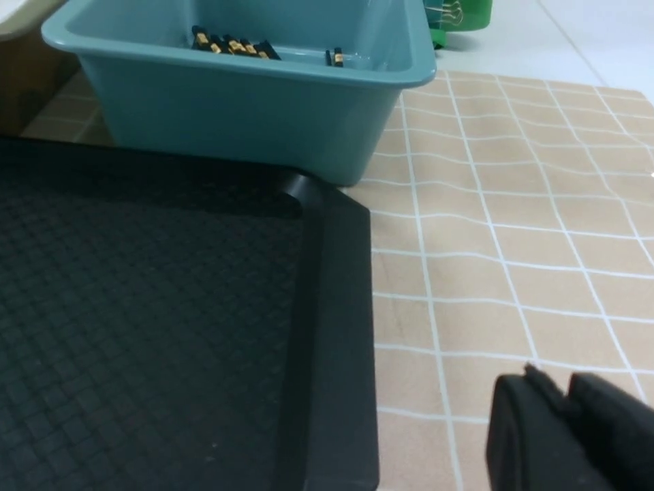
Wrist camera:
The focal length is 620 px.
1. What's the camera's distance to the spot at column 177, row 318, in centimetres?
The depth is 30 cm.
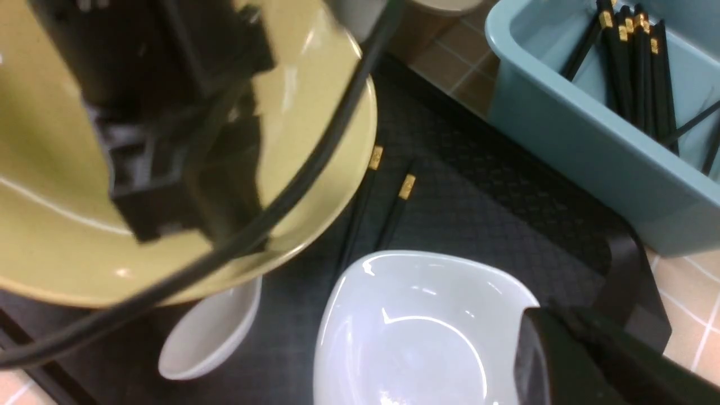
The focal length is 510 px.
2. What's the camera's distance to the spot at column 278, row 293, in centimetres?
The depth is 29 cm.
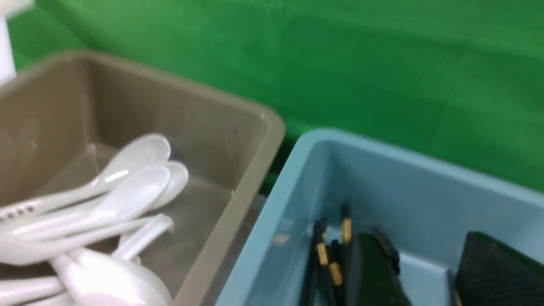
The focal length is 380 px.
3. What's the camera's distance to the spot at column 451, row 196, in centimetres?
The depth is 28 cm.
